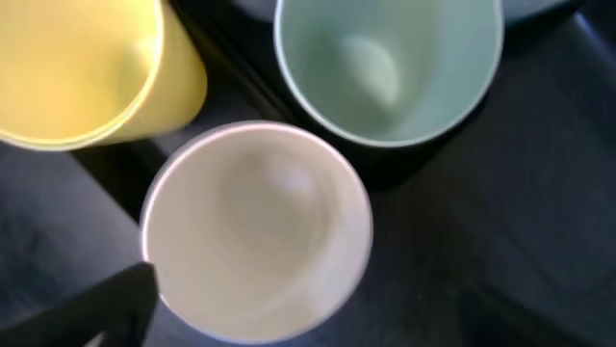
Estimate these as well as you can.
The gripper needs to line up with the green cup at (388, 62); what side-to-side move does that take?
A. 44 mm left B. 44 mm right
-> B. 44 mm right
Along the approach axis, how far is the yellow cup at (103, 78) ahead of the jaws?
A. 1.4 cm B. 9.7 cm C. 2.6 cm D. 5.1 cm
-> B. 9.7 cm
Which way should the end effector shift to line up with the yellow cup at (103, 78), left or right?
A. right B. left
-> B. left
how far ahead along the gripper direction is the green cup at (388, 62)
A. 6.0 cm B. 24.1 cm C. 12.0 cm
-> C. 12.0 cm
